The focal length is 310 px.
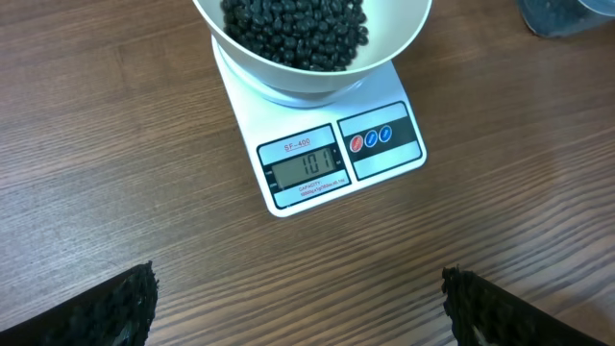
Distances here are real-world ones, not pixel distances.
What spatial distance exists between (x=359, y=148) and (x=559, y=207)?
22.3 centimetres

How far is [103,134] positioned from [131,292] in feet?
0.74

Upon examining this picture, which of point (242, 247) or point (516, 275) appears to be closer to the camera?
point (242, 247)

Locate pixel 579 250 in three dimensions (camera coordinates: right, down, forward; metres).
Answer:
(0.271, 0.077, 0.309)

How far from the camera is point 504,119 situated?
32.4 cm

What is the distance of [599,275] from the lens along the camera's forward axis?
0.31 meters

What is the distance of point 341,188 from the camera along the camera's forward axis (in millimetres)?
266

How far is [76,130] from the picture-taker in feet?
0.84

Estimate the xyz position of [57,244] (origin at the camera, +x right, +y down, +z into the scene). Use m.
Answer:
(-0.194, 0.055, 0.238)

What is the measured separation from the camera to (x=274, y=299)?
0.26 m

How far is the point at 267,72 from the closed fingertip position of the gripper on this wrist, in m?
0.14

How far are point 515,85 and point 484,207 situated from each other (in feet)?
0.47

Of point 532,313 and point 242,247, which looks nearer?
point 532,313

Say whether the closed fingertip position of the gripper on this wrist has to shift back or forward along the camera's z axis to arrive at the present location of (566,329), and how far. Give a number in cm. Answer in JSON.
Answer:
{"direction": "back", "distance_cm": 3.3}

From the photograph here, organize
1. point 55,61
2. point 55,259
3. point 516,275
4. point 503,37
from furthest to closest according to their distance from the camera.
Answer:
point 503,37 > point 516,275 > point 55,61 > point 55,259

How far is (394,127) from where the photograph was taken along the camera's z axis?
279 mm

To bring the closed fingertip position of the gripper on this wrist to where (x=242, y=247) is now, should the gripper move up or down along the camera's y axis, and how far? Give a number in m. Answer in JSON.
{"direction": "down", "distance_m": 0.027}

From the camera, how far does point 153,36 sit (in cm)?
28.1

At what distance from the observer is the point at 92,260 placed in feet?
0.79

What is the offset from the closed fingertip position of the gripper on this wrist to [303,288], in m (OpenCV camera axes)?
(-0.004, 0.062, 0.165)

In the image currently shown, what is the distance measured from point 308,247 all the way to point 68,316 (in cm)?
21.3

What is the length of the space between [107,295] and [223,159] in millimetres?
204

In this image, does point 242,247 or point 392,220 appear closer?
point 242,247

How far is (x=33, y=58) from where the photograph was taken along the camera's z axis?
10.28 inches

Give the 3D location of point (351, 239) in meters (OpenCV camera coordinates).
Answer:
(0.037, 0.058, 0.275)

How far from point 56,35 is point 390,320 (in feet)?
1.25

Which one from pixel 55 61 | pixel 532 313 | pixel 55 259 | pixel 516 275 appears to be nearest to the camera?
pixel 532 313
